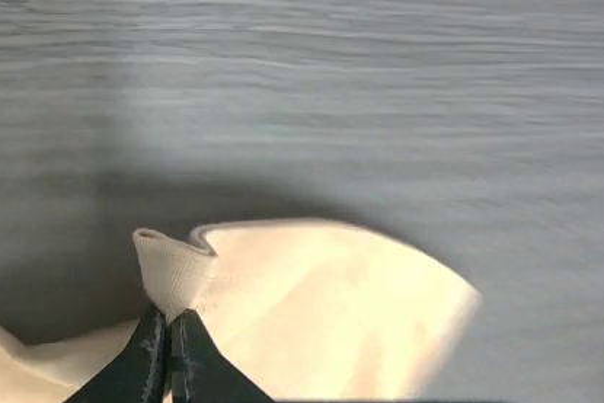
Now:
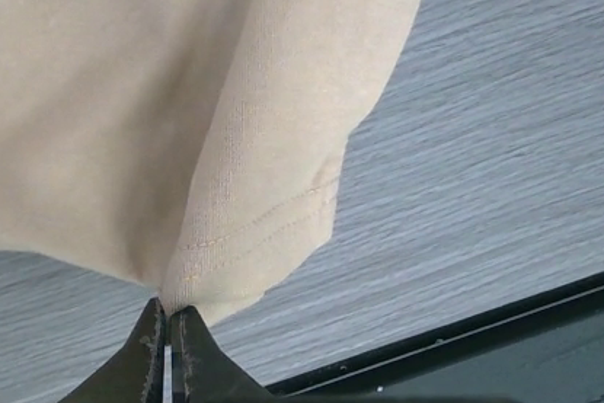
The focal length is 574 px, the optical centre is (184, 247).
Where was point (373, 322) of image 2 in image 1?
out of view
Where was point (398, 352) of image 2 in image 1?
out of view
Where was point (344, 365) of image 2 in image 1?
out of view
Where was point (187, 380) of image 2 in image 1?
on the gripper
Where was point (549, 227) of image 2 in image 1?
out of view
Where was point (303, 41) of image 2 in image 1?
out of view
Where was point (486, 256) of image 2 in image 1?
out of view
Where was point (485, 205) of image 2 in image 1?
out of view
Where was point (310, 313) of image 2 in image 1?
out of view
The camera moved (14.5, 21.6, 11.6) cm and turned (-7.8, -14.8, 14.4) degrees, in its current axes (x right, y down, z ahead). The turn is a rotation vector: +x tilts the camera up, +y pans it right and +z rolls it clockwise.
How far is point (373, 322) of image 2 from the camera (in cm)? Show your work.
Match in image 1: out of view, so can't triangulate
Depth: about 22.0 cm
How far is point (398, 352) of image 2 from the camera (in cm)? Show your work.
Match in image 1: out of view, so can't triangulate
Depth: about 22.8 cm
